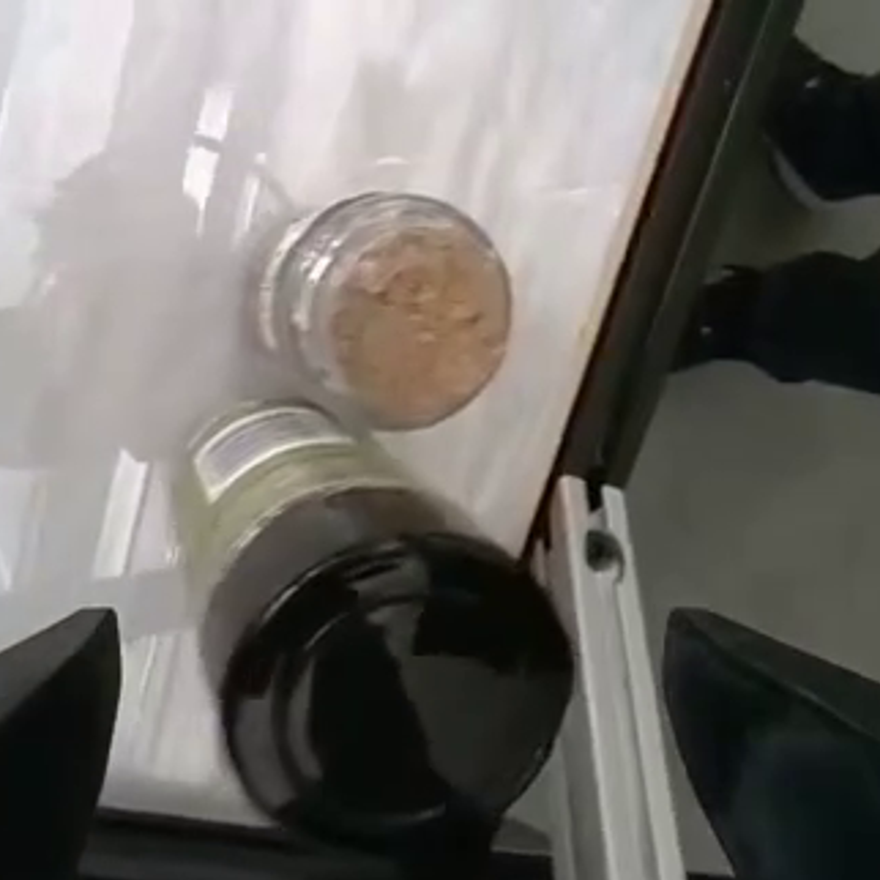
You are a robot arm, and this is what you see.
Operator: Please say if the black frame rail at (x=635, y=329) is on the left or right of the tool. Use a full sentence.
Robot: Compared with the jaws, the black frame rail at (x=635, y=329) is off to the right.
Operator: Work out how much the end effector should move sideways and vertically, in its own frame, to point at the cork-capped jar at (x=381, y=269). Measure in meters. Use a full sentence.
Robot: To center the cork-capped jar at (x=381, y=269) on the tool axis, the gripper moves 0.001 m left and 0.042 m up.
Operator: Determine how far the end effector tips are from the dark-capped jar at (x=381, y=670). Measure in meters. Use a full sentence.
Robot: The dark-capped jar at (x=381, y=670) is located 0.007 m from the end effector's fingertips.
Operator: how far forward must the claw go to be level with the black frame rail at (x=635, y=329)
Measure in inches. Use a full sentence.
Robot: For the fingertips to be even with the black frame rail at (x=635, y=329), the arm must advance 4.8 in.
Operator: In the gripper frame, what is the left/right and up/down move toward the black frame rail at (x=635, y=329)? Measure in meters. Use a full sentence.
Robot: In the gripper's frame, pointing the fingers straight at the black frame rail at (x=635, y=329) calls for a shift of 0.067 m right and 0.021 m up.
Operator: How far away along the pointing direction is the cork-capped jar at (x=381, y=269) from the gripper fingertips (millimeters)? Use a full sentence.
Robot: Only counting the approach direction, the cork-capped jar at (x=381, y=269) is forward of the fingertip plane by 46 mm.
